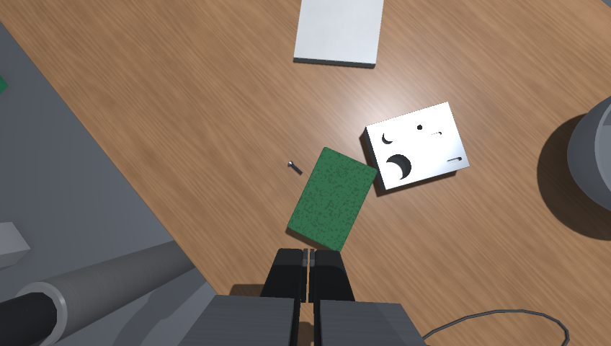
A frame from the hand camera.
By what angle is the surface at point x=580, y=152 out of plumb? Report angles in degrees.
8 degrees
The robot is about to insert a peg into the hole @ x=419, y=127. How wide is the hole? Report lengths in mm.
7 mm
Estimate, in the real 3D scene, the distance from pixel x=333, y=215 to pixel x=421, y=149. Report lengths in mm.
128 mm
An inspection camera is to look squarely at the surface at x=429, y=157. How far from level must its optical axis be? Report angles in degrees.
90 degrees
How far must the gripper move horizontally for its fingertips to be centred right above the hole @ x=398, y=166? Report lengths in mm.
109 mm
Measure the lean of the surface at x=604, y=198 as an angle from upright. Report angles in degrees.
6 degrees
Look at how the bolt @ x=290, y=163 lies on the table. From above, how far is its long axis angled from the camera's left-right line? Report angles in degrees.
42 degrees
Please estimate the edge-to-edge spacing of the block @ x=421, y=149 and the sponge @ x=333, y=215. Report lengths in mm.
4 mm
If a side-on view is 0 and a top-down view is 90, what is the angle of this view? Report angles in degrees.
82 degrees
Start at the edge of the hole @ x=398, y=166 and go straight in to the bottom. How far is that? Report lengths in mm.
27 mm
